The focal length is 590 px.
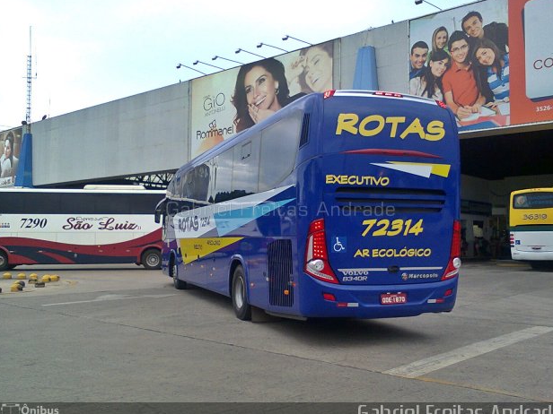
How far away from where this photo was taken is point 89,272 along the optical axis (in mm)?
25941

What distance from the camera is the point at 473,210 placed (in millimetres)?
37218

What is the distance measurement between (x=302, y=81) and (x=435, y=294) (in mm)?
21062

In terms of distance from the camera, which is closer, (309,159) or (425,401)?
(425,401)

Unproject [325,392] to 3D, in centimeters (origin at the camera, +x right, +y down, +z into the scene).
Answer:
(52, 196, 623)

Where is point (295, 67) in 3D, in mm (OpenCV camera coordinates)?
(946, -6843, 28916)

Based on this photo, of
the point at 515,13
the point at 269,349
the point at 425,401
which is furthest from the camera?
the point at 515,13

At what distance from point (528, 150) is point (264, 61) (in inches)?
585

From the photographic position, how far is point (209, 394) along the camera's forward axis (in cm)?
618

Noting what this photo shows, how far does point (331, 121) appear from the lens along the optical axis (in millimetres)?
8625

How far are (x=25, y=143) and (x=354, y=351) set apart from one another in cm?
4429

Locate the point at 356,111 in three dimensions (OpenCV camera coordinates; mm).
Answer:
(1196, -1423, 8771)

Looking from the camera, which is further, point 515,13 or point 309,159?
point 515,13

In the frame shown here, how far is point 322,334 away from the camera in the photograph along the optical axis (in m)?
9.73

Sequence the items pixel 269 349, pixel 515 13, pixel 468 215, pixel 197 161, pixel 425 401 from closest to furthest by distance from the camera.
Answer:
pixel 425 401, pixel 269 349, pixel 197 161, pixel 515 13, pixel 468 215

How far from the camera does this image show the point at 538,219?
24167 mm

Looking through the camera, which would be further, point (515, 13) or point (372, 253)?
point (515, 13)

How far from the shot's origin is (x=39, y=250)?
25915 mm

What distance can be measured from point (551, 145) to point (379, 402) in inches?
1096

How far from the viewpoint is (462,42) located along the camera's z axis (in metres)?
22.9

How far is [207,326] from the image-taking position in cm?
1074

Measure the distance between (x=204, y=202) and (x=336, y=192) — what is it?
5.99 meters

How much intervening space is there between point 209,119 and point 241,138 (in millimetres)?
22432
